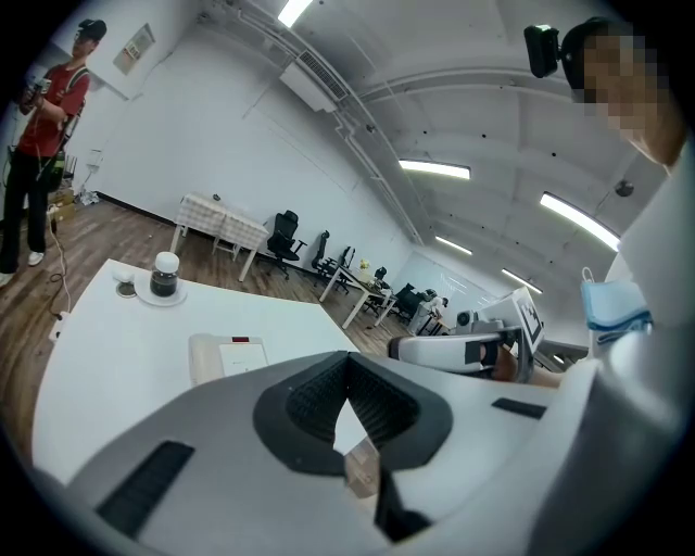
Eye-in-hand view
Q: whats closer to the camera pixel (345, 217) or pixel (311, 210)
Options: pixel (345, 217) | pixel (311, 210)
A: pixel (311, 210)
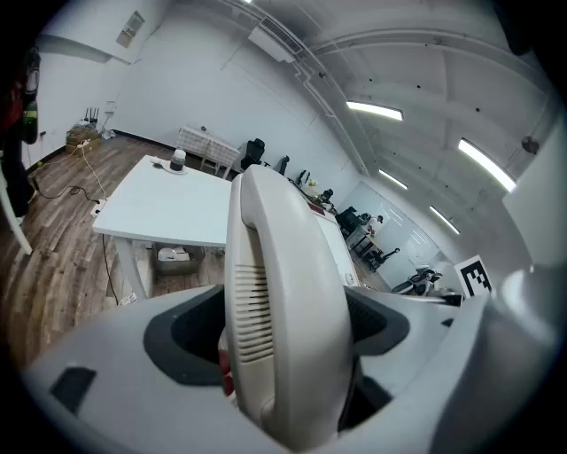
Q: whats closer to the camera pixel (211, 227) or pixel (244, 134)
Options: pixel (211, 227) | pixel (244, 134)
A: pixel (211, 227)
